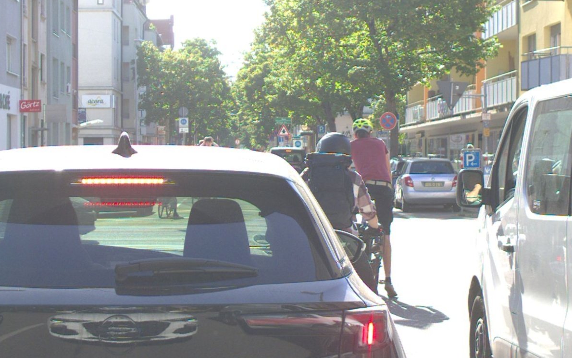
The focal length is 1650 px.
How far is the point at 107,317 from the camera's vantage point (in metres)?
4.53

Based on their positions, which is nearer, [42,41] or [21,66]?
[21,66]

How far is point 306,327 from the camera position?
4613 mm

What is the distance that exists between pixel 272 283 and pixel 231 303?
0.13 meters

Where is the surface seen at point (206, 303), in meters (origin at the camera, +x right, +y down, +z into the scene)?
(-0.23, 0.35, 4.67)

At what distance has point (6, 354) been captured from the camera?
14.8 ft

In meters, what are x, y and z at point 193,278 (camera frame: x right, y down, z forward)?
(-0.26, 0.28, 4.70)

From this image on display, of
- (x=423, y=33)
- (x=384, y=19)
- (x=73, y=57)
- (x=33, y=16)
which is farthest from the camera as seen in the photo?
(x=73, y=57)

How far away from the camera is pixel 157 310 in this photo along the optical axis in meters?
4.61

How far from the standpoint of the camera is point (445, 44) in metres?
53.6

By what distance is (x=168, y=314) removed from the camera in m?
4.58

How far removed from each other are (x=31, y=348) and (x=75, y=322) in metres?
0.18

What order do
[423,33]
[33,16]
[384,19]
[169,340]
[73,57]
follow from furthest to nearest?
[73,57] > [33,16] > [384,19] > [423,33] > [169,340]

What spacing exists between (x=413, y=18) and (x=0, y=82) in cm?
1366

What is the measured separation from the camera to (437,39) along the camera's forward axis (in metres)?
53.7

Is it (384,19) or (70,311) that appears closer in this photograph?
(70,311)

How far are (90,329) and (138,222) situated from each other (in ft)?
2.03

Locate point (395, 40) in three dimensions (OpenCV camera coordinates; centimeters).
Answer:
(368, -463, 5560)

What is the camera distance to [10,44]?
56.9m

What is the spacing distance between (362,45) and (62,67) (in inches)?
708

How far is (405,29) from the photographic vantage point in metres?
55.4

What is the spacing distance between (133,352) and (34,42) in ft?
194

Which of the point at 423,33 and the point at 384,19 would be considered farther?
the point at 384,19
